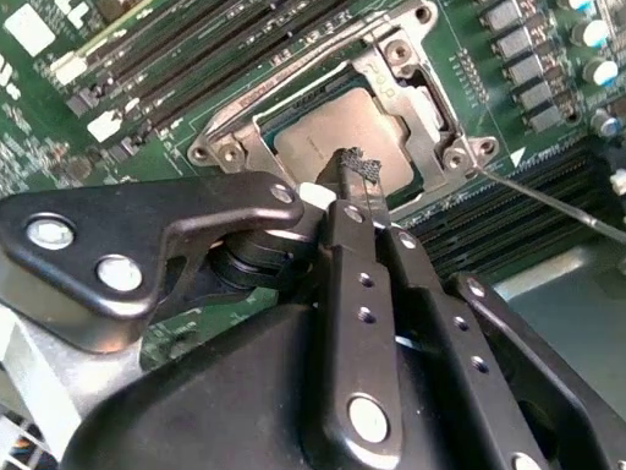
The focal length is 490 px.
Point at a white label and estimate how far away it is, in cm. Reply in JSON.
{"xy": [26, 25], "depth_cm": 16.1}
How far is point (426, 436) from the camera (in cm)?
7.4
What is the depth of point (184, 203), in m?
0.09
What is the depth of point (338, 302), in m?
0.08
